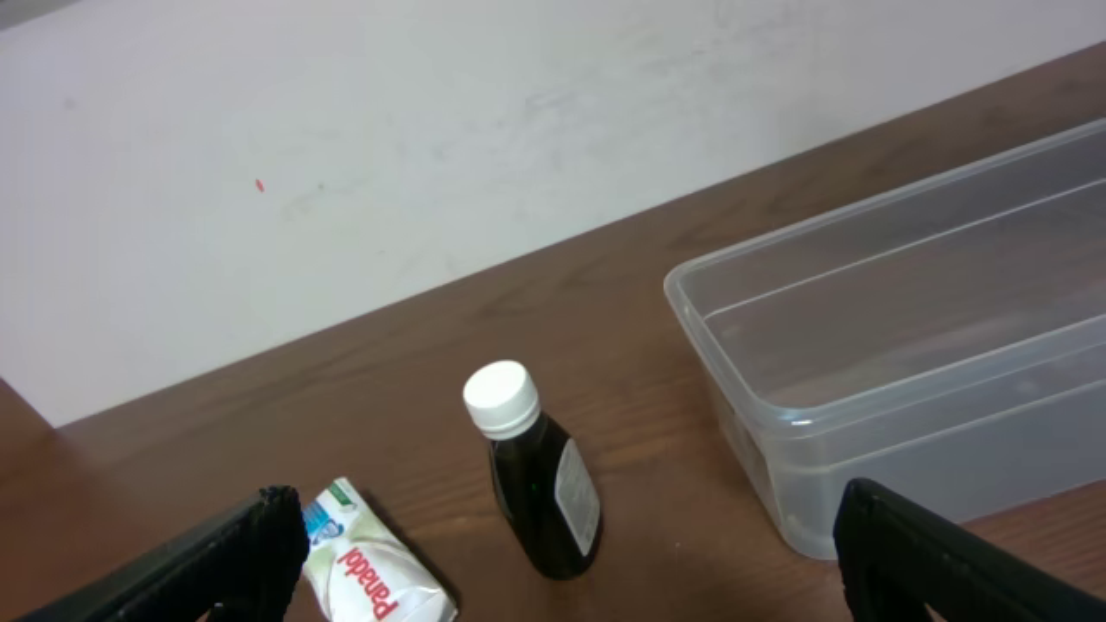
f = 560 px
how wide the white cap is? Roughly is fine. The white cap is roughly 1 in across.
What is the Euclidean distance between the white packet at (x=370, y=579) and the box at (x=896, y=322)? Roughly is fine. As the crow flies, the white packet at (x=370, y=579) to the box at (x=896, y=322) is 13 in.
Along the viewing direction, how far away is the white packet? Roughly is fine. From where the picture was taken, the white packet is about 11 in away.
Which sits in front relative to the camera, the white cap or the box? Of the white cap and the box, nearest the camera position is the white cap.
